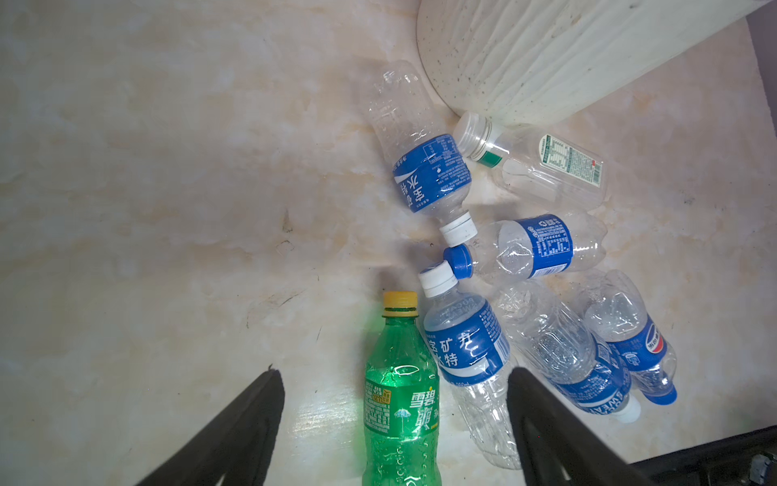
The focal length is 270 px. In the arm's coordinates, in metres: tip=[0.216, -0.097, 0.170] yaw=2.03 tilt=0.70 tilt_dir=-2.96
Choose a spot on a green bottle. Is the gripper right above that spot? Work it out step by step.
Green bottle: at (400, 404)
Going straight down, the gripper lands at: (349, 327)
Gap right in the picture ~ 0.033 m
Gap up in the picture ~ -0.044 m
Picture right, in the arm's axes = (cos(yaw), sin(yaw)) = (cos(2.03), sin(2.03)) = (-0.443, 0.896)
Picture up, in the arm's axes = (-sin(yaw), cos(yaw)) = (-0.896, -0.443)
Move = gap right * picture right + gap up * picture up = 0.033 * (-0.443, 0.896) + (-0.044) * (-0.896, -0.443) = (0.025, 0.049) m
Goal = tip + move = (0.216, -0.097) + (0.025, 0.049) = (0.241, -0.048) m
Distance to move = sqrt(0.025**2 + 0.049**2) = 0.055 m
Lined up (within 0.02 m)? 0.055 >= 0.02, so no
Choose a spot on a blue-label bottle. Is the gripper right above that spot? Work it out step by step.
Blue-label bottle: at (462, 349)
Going straight down, the gripper lands at: (349, 327)
Gap right in the picture ~ 0.084 m
Gap up in the picture ~ -0.011 m
Picture right, in the arm's axes = (cos(yaw), sin(yaw)) = (cos(2.03), sin(2.03)) = (-0.443, 0.896)
Picture up, in the arm's axes = (-sin(yaw), cos(yaw)) = (-0.896, -0.443)
Move = gap right * picture right + gap up * picture up = 0.084 * (-0.443, 0.896) + (-0.011) * (-0.896, -0.443) = (-0.027, 0.080) m
Goal = tip + move = (0.216, -0.097) + (-0.027, 0.080) = (0.189, -0.017) m
Distance to move = sqrt((-0.027)**2 + 0.080**2) = 0.084 m
Lined up (within 0.02 m)? 0.084 >= 0.02, so no
